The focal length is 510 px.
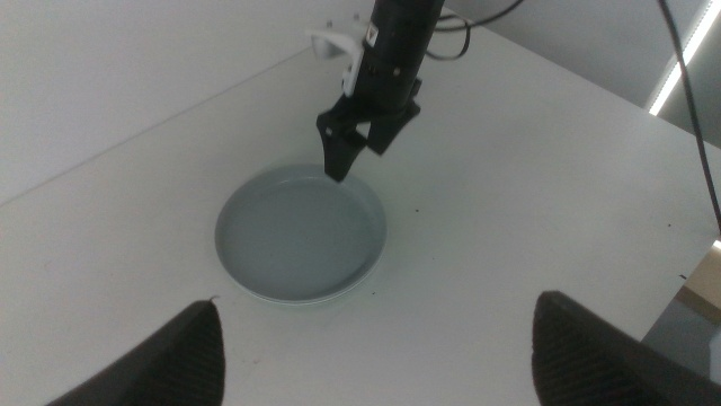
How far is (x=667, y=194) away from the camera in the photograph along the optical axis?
62.1 centimetres

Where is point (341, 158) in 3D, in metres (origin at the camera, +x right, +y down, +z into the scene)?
(-0.018, -0.044, 0.496)

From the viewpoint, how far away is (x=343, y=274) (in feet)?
1.811

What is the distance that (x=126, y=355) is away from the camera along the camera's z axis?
92mm

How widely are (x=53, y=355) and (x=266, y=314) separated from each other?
8.03 inches

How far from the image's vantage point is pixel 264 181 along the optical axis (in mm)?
632

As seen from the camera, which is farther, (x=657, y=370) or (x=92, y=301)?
(x=92, y=301)

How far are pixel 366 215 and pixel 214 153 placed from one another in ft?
0.749

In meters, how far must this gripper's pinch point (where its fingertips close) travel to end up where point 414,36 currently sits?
0.350

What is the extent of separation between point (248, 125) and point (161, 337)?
2.105 ft

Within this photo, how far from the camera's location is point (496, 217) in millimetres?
599

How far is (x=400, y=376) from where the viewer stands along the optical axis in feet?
1.575

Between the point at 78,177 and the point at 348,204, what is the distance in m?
0.343

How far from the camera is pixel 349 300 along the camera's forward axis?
0.533m

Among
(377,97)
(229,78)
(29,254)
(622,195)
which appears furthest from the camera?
(229,78)

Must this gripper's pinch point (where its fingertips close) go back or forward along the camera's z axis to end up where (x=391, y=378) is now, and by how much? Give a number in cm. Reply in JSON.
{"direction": "forward", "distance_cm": 35.9}

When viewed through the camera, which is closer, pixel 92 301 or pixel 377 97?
pixel 377 97

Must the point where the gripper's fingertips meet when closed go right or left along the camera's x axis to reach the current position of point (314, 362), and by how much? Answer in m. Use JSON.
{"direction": "left", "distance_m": 0.047}

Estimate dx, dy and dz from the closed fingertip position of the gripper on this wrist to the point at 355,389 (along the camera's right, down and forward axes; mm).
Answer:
(-8, 141, 353)

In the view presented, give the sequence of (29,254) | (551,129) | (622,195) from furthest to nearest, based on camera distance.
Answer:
(551,129) > (622,195) > (29,254)

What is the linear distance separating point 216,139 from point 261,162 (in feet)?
0.260

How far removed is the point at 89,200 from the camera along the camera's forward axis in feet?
2.042

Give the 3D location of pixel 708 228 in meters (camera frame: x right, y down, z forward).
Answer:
(0.400, 0.029, 0.589)

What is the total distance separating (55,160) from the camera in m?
0.630

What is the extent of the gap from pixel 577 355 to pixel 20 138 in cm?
65.3

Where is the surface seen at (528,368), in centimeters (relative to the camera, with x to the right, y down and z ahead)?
(16.0, 15.6, 48.5)

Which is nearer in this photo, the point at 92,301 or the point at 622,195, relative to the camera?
the point at 92,301
